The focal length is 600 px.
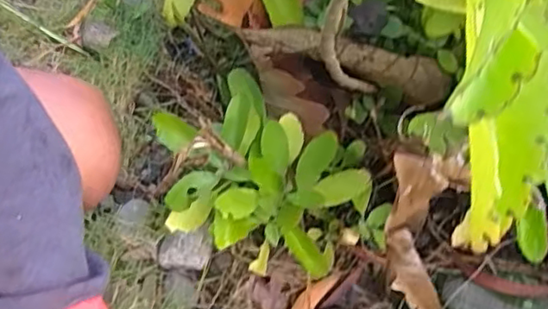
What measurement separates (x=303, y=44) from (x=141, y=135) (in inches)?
10.08

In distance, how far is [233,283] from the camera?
59.0cm

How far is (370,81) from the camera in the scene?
1.828ft

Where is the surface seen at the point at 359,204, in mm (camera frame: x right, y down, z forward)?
(74, 43, 541)

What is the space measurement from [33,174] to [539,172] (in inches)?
10.56

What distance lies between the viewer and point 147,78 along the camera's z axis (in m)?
0.738

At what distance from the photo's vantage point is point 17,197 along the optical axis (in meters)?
0.337

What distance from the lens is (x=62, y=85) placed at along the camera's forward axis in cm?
42.8

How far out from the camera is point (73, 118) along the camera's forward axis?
0.419 m

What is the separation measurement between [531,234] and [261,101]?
0.843 ft

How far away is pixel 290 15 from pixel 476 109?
1.321 ft

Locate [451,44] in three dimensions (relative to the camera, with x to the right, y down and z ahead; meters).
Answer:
(0.158, -0.100, 0.546)

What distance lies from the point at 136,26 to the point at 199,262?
0.356 metres

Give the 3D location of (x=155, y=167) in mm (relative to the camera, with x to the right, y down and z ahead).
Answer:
(-136, 14, 672)

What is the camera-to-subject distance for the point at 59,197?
36.6 centimetres

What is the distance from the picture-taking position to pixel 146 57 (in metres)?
0.761

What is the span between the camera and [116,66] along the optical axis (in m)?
0.746
